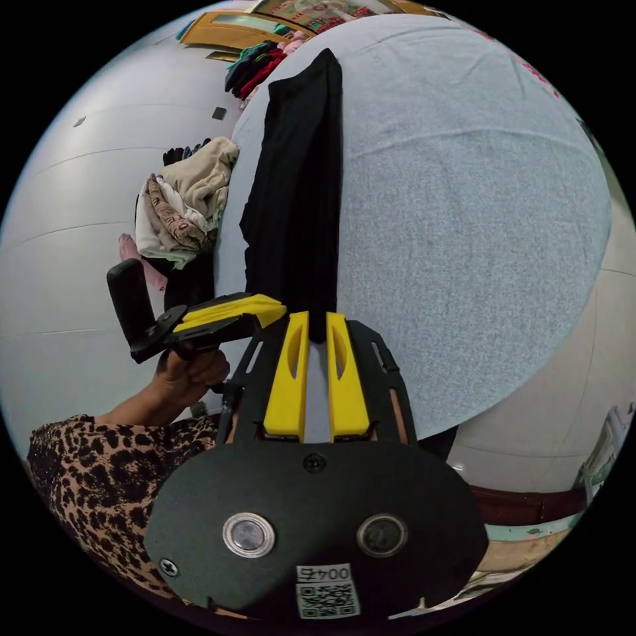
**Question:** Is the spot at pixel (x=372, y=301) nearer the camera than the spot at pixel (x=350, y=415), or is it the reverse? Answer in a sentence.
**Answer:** That's the spot at pixel (x=350, y=415).

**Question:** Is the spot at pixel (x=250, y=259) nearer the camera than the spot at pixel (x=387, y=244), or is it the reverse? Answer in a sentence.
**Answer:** That's the spot at pixel (x=387, y=244).

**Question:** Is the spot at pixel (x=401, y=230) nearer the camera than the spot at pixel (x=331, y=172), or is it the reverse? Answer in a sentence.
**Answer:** That's the spot at pixel (x=401, y=230).

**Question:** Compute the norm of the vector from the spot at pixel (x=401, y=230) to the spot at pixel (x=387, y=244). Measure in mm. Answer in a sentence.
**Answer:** I'd say 18 mm.

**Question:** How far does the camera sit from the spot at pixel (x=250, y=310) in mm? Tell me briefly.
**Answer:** 153 mm.

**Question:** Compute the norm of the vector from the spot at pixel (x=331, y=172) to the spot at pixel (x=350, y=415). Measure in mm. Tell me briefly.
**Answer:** Straight line: 240 mm.

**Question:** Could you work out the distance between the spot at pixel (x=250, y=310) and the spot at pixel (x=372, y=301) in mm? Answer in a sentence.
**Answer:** I get 111 mm.

